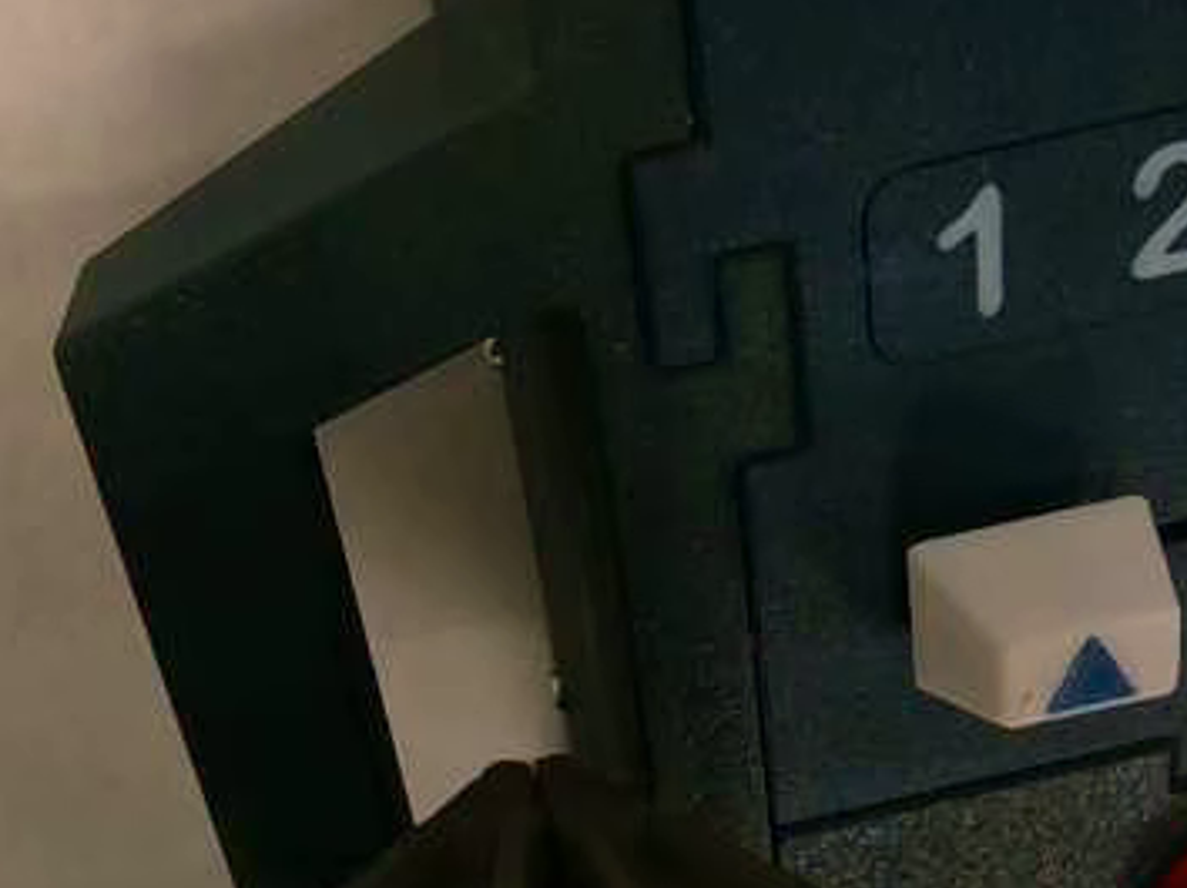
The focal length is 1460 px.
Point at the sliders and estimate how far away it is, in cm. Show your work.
Pixel: (1044, 614)
Endpoints: (913, 646), (1175, 590)
Apparent size = sqrt((1175 - 913)^2 + (646 - 590)^2) = 268 px
Physical size ≈ 1.9 cm
Distance = focal length * physical size / apparent size = 1460 * 1.9 / 268 = 10.4 cm
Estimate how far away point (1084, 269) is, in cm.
10.7
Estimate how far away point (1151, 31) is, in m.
0.099
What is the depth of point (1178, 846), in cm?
13.6
